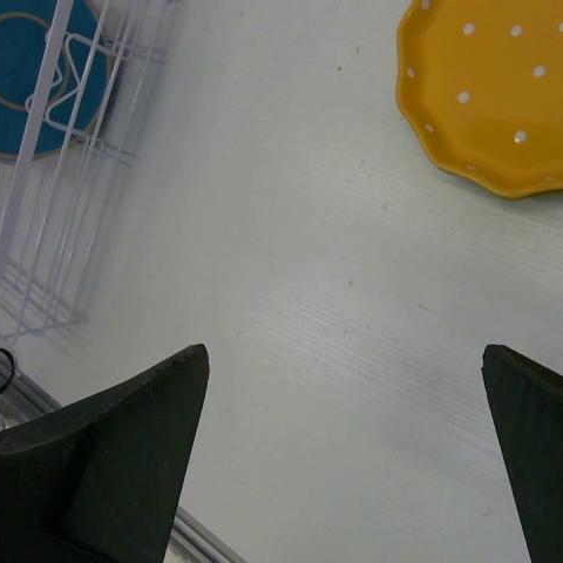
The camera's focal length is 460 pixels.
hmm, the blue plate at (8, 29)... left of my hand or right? Confirmed: left.
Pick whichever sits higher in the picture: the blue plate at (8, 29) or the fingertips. In the picture, the blue plate at (8, 29) appears higher than the fingertips.
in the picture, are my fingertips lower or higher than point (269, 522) In the picture, the fingertips appear higher than point (269, 522).
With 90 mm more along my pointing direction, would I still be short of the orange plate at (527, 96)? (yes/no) yes
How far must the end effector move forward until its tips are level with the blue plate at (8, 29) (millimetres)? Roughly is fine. 331 mm.
